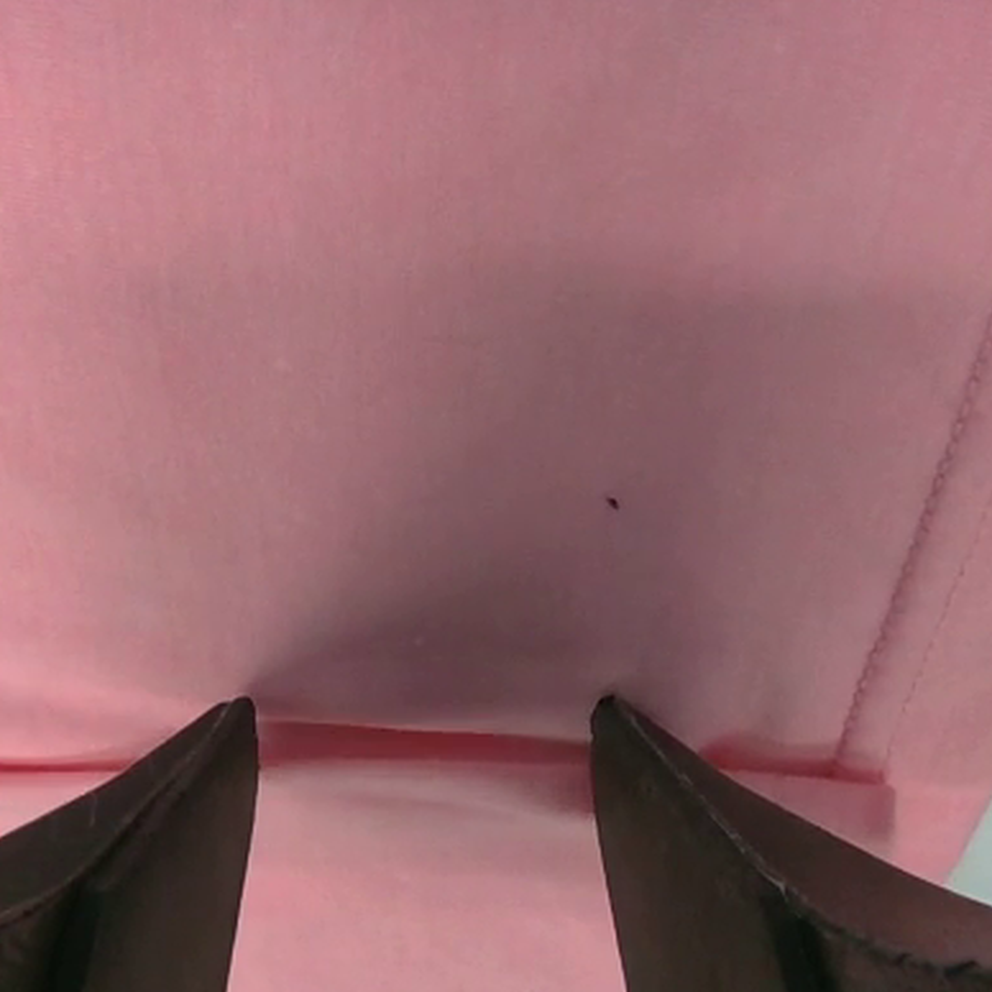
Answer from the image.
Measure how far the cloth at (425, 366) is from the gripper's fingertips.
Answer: Approx. 5.5 cm
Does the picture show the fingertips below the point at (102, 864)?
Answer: No
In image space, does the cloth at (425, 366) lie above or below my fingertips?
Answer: Above
